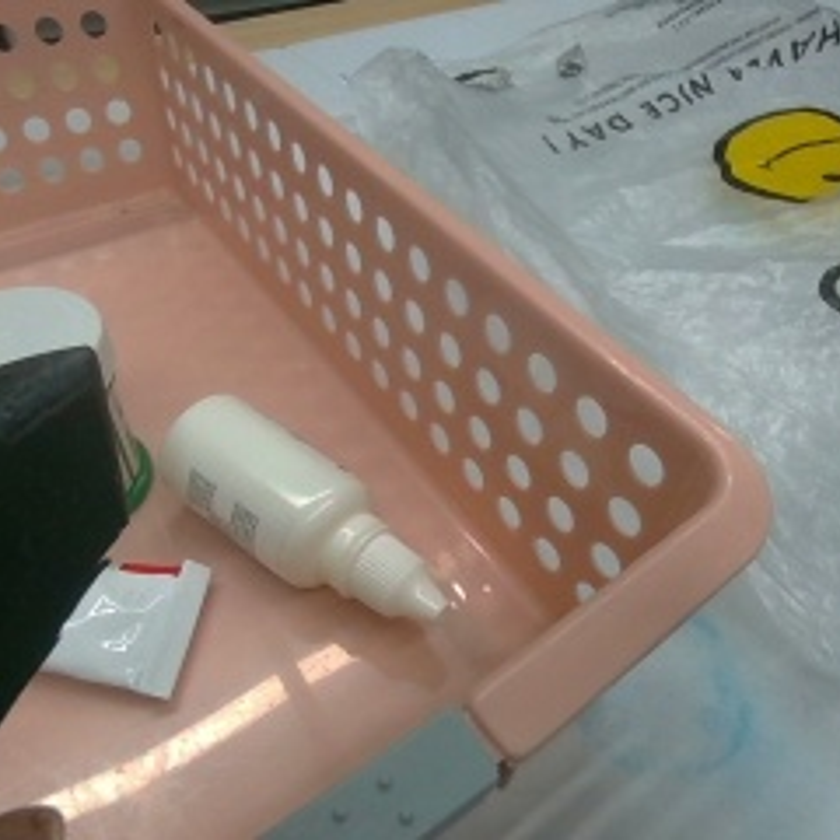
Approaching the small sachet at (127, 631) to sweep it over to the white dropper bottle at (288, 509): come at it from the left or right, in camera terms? Left
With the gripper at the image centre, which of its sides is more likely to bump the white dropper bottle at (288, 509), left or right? Left
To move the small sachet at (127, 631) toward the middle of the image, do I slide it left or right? Right
